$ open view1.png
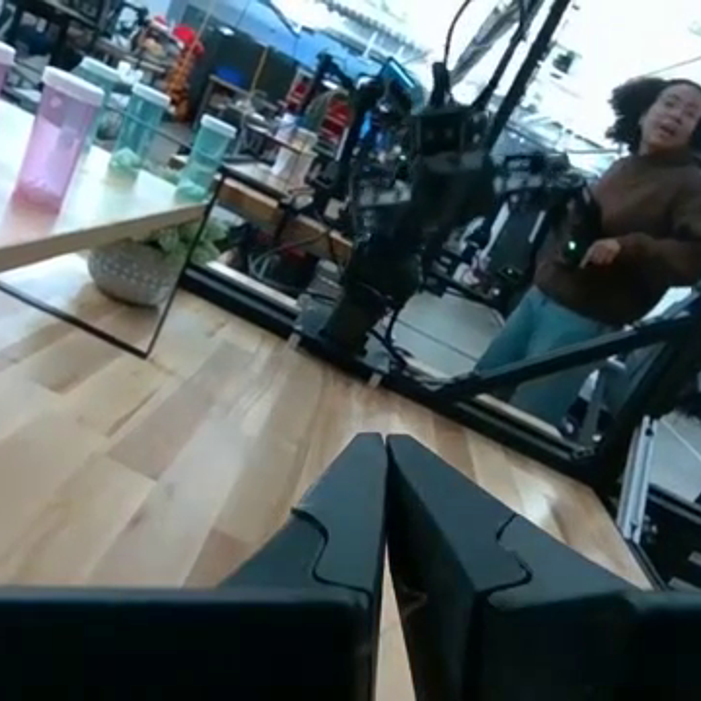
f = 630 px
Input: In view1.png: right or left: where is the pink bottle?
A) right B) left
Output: B) left
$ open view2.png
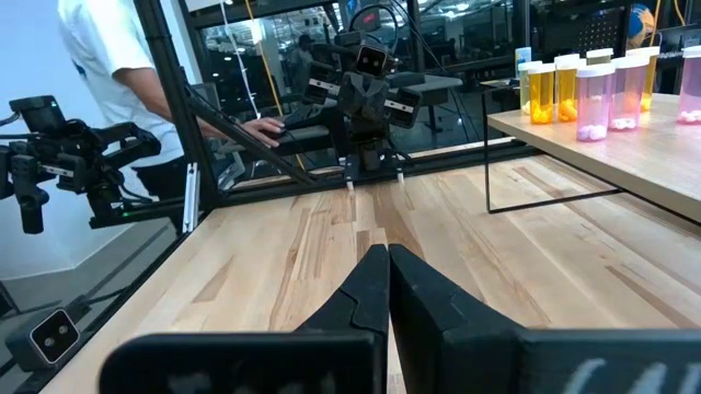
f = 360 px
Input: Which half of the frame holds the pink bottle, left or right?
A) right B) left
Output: A) right
